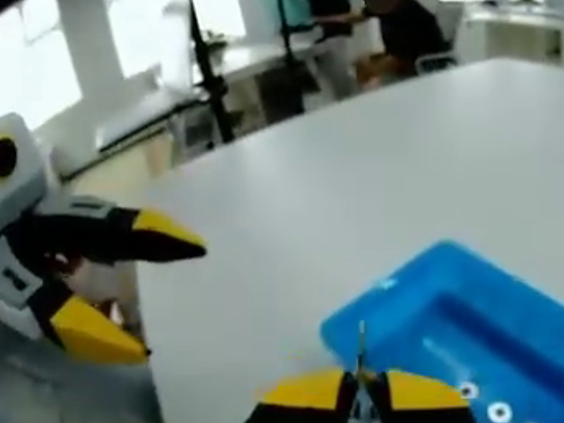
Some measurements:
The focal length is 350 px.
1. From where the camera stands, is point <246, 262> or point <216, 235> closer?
point <246, 262>
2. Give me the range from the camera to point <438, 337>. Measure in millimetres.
229 millimetres
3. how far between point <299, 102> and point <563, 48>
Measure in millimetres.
1979 millimetres
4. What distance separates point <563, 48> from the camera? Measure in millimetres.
1678 millimetres
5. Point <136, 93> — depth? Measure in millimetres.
3709 millimetres
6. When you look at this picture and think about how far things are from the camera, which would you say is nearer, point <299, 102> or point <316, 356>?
point <316, 356>
